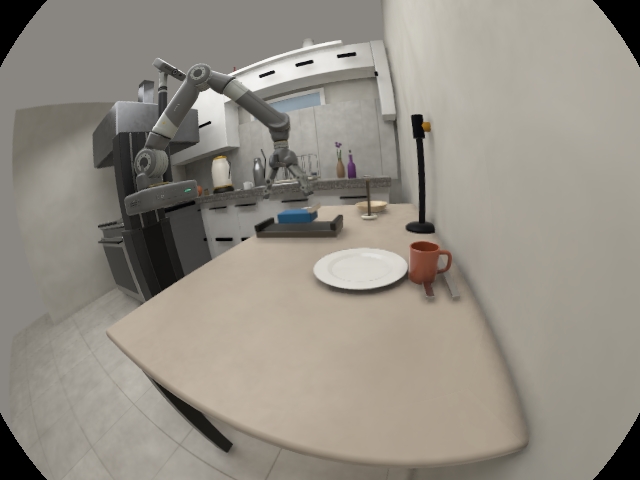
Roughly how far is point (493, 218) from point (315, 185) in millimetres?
1602

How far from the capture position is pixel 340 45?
1.838 m

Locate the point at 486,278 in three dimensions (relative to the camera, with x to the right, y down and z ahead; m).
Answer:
(0.324, 0.075, 0.336)

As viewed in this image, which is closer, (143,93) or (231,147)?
(143,93)

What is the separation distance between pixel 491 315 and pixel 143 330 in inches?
28.76

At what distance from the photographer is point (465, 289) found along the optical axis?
0.423 metres

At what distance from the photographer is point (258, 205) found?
2.139 meters

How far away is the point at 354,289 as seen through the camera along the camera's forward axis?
50.1 centimetres

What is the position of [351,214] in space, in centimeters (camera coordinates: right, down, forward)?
(18.8, -15.3, 129.6)

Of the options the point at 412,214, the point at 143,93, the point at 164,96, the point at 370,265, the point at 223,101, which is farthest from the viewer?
the point at 223,101

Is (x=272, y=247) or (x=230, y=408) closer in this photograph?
(x=230, y=408)

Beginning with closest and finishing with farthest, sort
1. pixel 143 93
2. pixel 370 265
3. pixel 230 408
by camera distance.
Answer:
pixel 230 408 → pixel 370 265 → pixel 143 93

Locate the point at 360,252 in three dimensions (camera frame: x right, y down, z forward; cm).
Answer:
(12.8, 3.9, 68.2)

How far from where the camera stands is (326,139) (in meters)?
2.594

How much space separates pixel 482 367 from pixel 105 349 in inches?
91.22

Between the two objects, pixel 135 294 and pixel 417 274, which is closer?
pixel 417 274

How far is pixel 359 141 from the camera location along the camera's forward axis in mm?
2490

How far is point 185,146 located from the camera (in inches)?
86.33

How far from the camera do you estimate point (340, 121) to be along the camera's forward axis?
2466 mm

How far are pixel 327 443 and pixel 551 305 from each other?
0.981ft

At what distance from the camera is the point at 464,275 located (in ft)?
1.526

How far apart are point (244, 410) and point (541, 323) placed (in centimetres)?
39.3

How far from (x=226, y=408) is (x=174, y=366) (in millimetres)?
143
